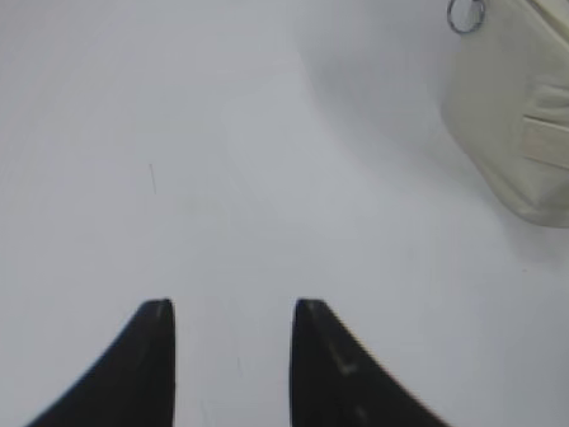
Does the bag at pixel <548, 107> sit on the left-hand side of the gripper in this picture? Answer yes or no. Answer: No
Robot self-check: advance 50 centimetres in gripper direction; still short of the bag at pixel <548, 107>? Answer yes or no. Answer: No
